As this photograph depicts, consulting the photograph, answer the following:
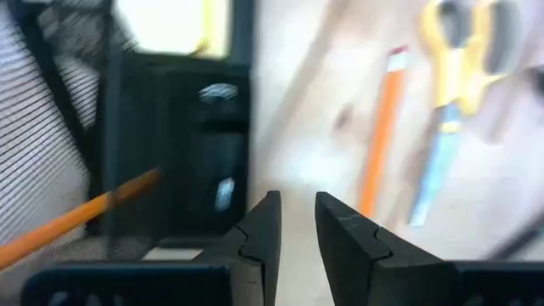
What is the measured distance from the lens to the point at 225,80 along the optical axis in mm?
169

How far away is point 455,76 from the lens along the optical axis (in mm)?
212

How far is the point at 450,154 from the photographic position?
0.210 metres

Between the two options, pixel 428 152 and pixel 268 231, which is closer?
pixel 268 231

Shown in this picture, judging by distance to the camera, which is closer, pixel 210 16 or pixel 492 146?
pixel 210 16

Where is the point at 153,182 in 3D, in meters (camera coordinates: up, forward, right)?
(-0.016, 0.163, -0.072)

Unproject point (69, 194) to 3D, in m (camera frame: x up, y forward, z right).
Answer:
(-0.024, 0.174, -0.131)

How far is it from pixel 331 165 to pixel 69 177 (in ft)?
0.572

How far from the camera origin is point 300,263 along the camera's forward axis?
194 mm

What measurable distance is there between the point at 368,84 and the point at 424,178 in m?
0.083

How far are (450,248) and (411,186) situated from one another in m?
0.058

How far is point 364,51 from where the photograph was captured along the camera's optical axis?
0.204m

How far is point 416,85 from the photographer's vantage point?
0.209 m

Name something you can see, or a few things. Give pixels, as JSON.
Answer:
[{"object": "orange pencil", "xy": [81, 216]}]

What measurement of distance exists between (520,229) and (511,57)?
5.39 inches

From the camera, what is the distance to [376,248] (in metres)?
0.063

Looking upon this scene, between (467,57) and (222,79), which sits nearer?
(222,79)

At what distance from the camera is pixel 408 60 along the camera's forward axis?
8.19 inches
